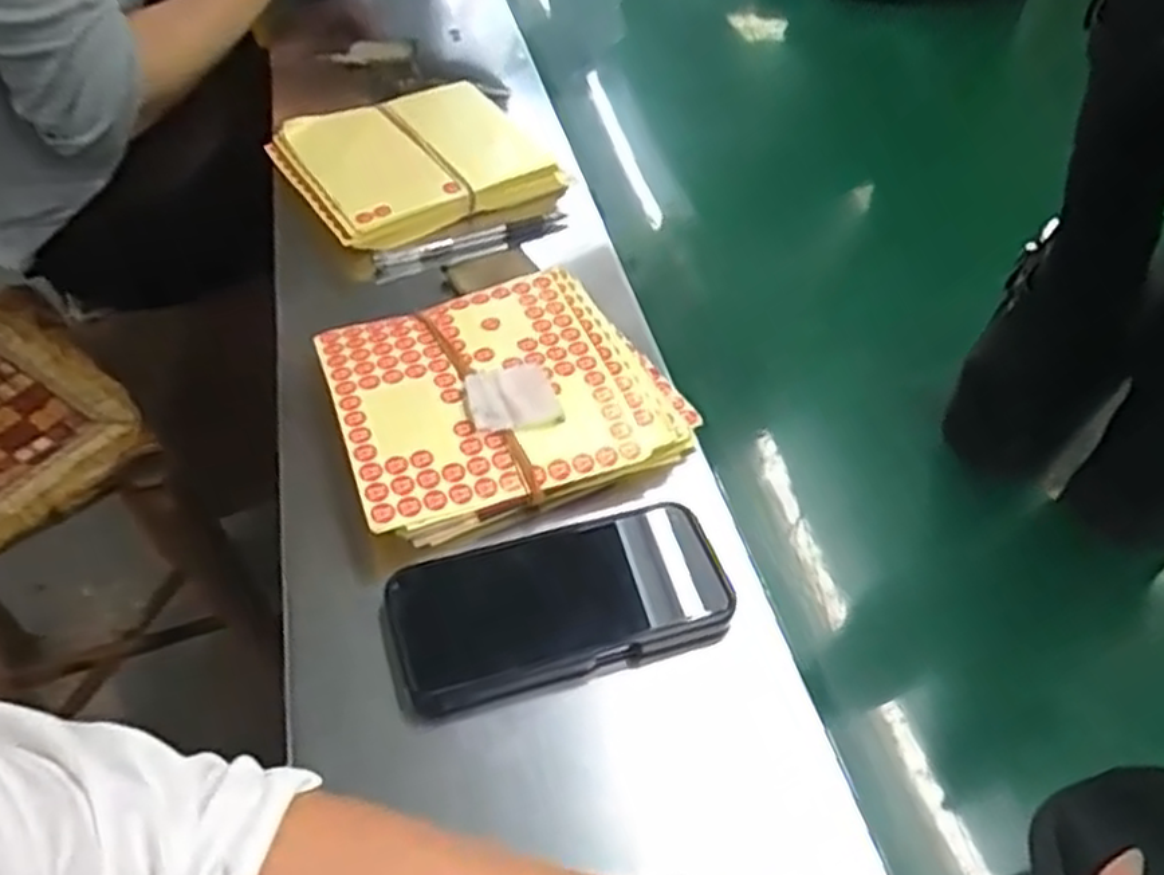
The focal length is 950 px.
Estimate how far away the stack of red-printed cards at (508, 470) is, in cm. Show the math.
Endpoints: (362, 515), (699, 416)
Physical size ≈ 21.3 cm
Size in the image = √((699 − 362)² + (515 − 416)²) = 351 px
Distance from the camera = focal length × physical size ÷ size in the image = 950 × 21.3 ÷ 351 = 57.6 cm
